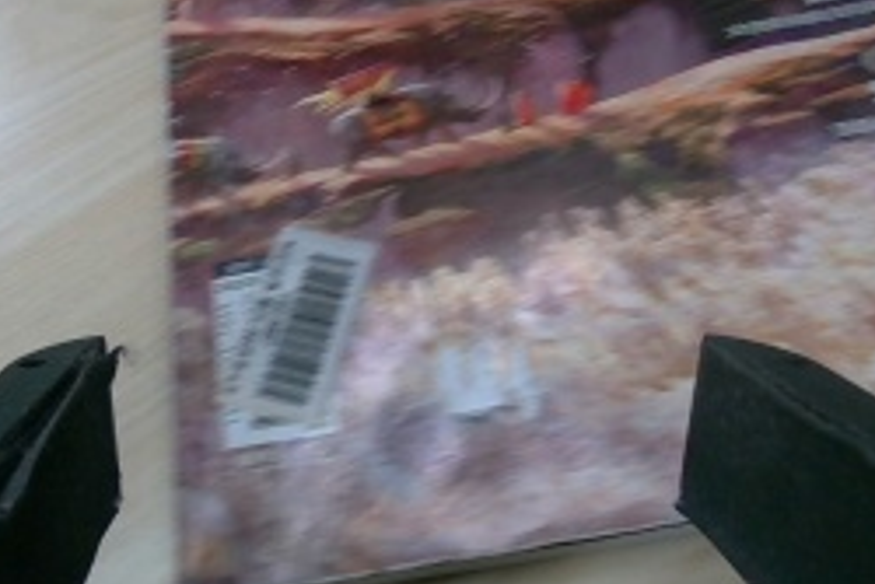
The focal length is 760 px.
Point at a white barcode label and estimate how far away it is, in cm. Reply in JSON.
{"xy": [316, 278], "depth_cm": 15.1}
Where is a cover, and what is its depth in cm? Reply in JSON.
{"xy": [579, 131], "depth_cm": 16.3}
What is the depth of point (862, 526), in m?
0.07
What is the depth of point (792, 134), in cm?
15.7
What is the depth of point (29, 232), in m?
0.17
